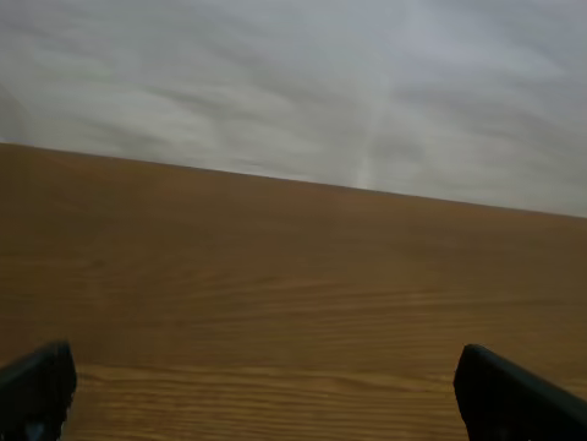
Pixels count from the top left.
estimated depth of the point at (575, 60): 641 mm
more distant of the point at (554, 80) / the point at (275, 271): the point at (554, 80)
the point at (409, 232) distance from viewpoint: 584 mm
